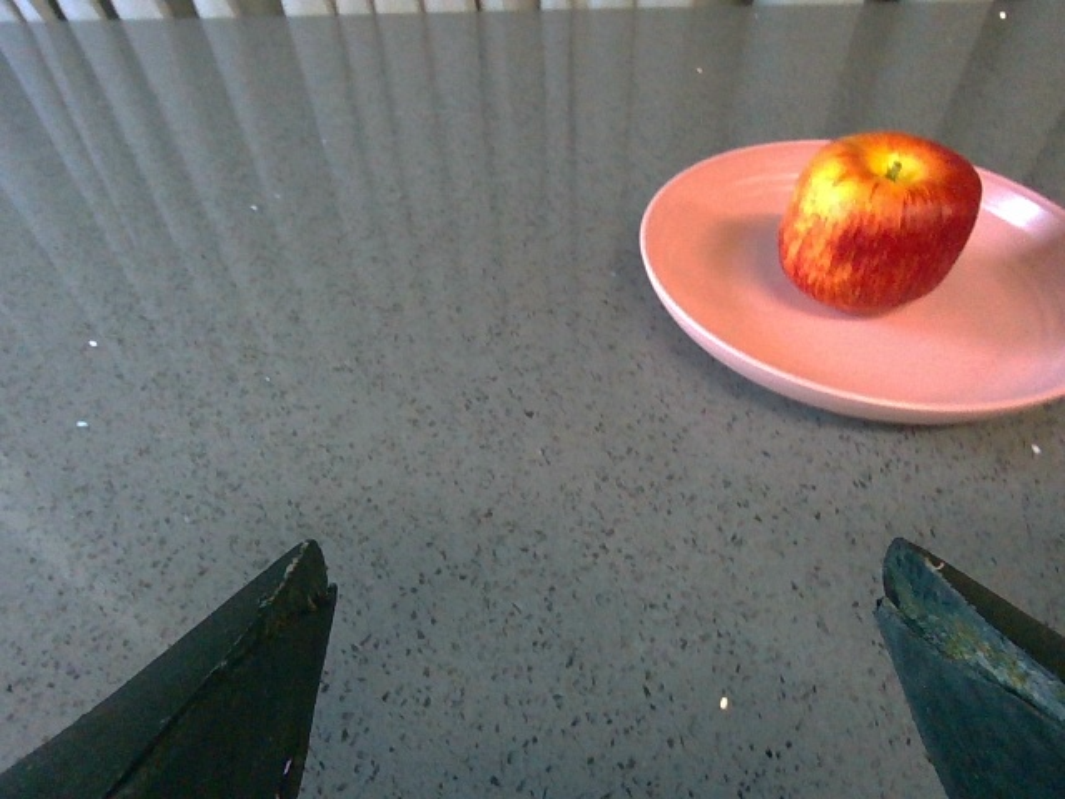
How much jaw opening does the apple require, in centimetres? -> 6.7 centimetres
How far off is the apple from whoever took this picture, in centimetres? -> 24.5 centimetres
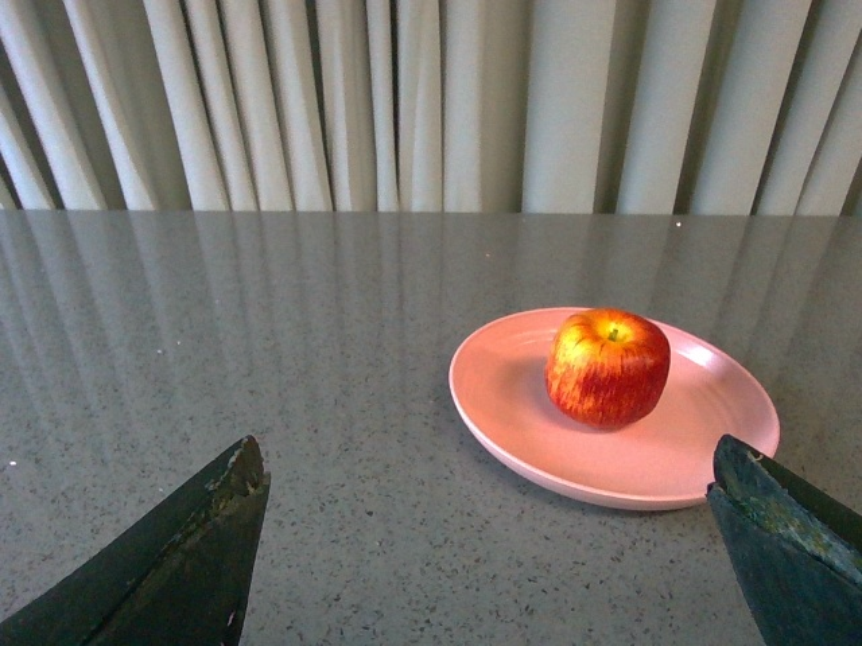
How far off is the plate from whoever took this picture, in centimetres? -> 30.6 centimetres
